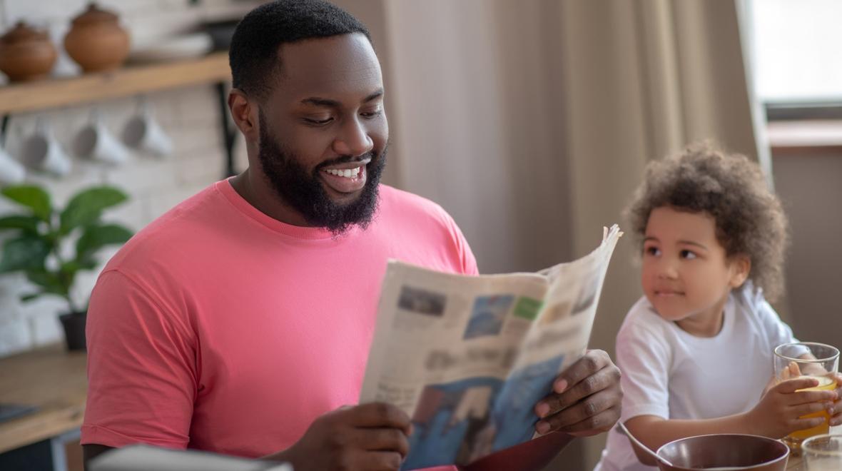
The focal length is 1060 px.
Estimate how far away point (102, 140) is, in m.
2.64
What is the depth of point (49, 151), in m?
2.54
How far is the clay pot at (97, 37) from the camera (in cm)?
249.2
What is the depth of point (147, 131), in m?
2.76
